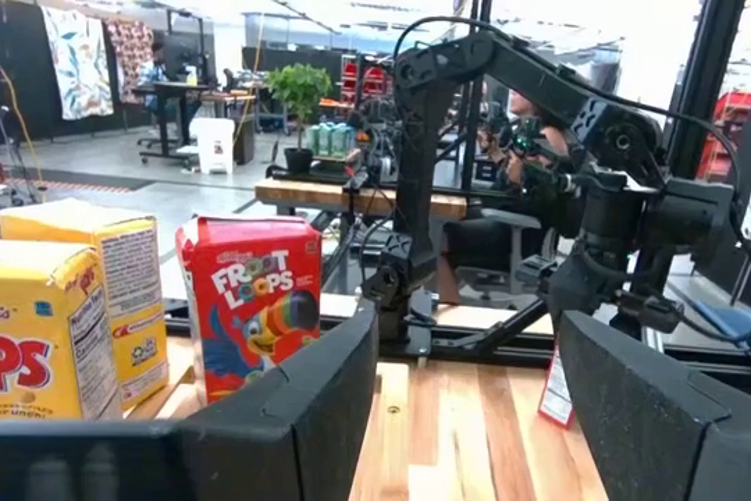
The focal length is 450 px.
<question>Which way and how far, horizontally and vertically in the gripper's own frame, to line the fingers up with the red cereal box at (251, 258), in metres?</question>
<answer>The in-plane displacement from the gripper axis to the red cereal box at (251, 258) amounts to 0.118 metres to the left and 0.036 metres down.</answer>
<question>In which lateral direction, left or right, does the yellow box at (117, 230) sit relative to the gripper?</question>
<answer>Horizontally, the yellow box at (117, 230) is offset from the gripper to the left.</answer>
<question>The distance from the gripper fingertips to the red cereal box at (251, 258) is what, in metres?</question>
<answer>Straight-line range from the fingertips to the red cereal box at (251, 258): 0.194 metres.</answer>
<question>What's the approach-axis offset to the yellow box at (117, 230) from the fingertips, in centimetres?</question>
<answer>Moving straight along its axis, the tool tip reaches the level of the yellow box at (117, 230) after 14.8 centimetres.</answer>
